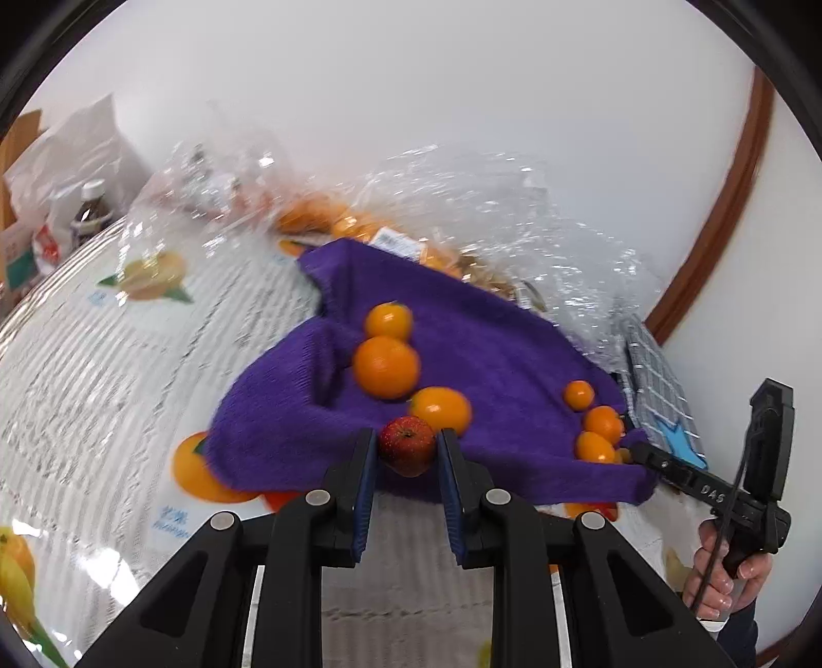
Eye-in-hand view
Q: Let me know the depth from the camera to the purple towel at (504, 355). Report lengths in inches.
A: 12.1
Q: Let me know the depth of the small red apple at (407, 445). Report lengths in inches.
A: 4.4
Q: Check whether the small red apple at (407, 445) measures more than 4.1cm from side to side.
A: no
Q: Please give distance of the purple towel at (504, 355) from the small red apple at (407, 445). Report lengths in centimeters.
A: 22.0
